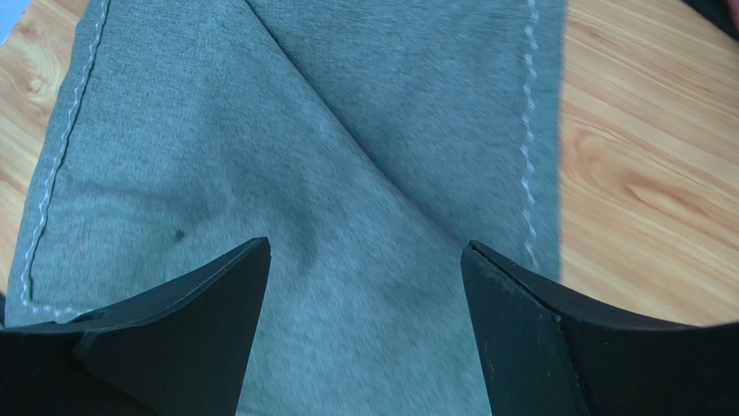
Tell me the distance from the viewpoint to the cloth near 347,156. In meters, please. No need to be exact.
0.29 m
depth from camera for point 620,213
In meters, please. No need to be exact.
0.25 m
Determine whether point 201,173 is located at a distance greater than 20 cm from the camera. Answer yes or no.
Yes
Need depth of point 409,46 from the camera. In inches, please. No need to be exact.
11 in
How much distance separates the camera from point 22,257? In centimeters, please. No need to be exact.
34 cm
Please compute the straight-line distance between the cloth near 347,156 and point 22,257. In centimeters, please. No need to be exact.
31 cm
